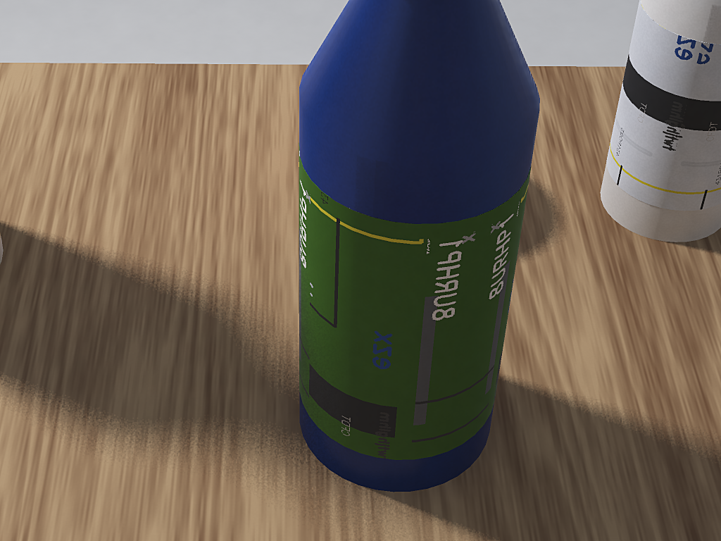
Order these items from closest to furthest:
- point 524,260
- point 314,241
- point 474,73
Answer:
point 474,73, point 314,241, point 524,260

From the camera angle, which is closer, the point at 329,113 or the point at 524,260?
the point at 329,113

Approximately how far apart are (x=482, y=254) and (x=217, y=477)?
0.11 metres

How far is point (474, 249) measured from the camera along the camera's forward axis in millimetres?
315

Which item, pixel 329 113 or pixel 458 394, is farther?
pixel 458 394

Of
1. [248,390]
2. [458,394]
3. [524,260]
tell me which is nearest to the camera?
[458,394]

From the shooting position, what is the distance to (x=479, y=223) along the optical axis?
1.015ft

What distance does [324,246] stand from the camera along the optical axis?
0.32m

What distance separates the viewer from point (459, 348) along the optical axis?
1.109 ft

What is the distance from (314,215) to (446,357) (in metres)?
0.05

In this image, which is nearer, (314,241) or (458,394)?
(314,241)

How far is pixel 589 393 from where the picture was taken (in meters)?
0.41

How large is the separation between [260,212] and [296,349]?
0.07 metres

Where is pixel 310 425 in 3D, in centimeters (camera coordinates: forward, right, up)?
(37.8, -1.5, -4.6)

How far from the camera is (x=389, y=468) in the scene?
0.37 meters

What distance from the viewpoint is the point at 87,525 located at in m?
0.36

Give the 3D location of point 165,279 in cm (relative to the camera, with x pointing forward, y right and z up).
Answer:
(43.9, -6.8, -0.3)

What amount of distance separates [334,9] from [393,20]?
1779 millimetres

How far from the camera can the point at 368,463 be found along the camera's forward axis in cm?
36.8

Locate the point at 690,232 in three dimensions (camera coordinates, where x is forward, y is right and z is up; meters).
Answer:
(0.460, 0.120, 0.014)

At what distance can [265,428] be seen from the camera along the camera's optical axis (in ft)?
1.28

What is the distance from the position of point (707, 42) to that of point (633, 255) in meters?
0.09

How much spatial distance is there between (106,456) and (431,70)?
16.7cm
